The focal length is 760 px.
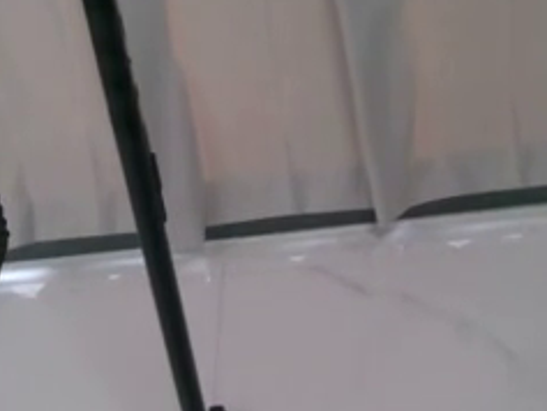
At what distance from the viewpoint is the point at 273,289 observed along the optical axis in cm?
132.2

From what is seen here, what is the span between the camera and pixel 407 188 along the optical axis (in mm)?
1429

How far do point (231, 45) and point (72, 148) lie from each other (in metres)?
0.35

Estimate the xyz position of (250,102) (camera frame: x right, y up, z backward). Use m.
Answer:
(-0.044, 0.186, -1.377)

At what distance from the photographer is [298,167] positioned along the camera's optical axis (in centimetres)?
143.4

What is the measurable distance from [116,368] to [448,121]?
742 millimetres

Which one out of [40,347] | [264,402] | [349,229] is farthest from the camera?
[349,229]

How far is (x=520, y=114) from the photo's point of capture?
1.40 metres

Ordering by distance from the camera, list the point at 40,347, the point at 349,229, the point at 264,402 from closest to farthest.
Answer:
the point at 264,402 < the point at 40,347 < the point at 349,229

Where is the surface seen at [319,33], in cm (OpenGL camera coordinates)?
(7.8, 29.6, -131.7)

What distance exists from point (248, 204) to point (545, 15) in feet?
2.05

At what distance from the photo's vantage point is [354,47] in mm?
1294

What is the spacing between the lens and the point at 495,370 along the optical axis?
1.09 m

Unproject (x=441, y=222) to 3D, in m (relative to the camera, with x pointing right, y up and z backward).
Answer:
(0.316, -0.035, -1.434)

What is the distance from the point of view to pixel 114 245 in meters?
1.46

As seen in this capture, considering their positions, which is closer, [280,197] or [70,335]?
[70,335]

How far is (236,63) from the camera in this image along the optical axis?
1343mm

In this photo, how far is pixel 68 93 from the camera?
52.32 inches

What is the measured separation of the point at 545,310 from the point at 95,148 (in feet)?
2.70

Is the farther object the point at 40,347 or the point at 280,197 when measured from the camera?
the point at 280,197

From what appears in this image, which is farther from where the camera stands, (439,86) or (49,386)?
(439,86)

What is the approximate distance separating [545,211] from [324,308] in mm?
480

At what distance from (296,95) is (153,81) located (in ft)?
0.85
